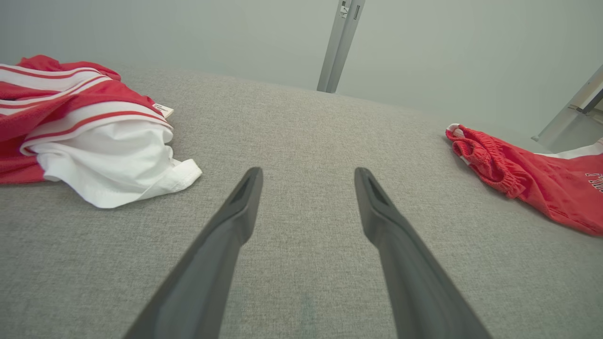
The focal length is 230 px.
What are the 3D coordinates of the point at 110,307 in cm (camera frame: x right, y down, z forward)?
(-11.1, 8.4, 12.5)

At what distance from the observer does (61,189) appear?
0.164 metres

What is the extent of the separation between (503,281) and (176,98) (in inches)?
15.53

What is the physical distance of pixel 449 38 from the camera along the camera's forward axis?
0.647 meters

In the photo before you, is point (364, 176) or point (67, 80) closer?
point (364, 176)

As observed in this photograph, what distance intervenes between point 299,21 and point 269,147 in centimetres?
50.4

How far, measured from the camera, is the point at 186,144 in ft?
0.742

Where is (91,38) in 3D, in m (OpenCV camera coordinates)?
(-0.535, -0.315, 0.548)

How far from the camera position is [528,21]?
0.618 m

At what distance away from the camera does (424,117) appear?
1.416 feet

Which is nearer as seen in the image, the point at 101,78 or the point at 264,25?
the point at 101,78

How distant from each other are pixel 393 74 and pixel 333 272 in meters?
0.703

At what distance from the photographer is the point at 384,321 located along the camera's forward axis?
15.2cm

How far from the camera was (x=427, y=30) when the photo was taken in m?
0.630

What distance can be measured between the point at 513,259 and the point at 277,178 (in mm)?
241

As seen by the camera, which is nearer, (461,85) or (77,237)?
(77,237)

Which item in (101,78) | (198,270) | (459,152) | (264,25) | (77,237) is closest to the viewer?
(198,270)

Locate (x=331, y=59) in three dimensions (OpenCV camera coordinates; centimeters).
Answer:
(8.7, -30.5, 67.3)

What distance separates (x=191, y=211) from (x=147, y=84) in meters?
0.221

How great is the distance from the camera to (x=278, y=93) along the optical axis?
0.367m

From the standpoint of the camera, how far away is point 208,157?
0.724ft

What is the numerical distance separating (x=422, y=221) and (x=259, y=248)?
0.157 metres

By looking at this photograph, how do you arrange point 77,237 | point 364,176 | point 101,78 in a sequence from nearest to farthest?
1. point 364,176
2. point 77,237
3. point 101,78
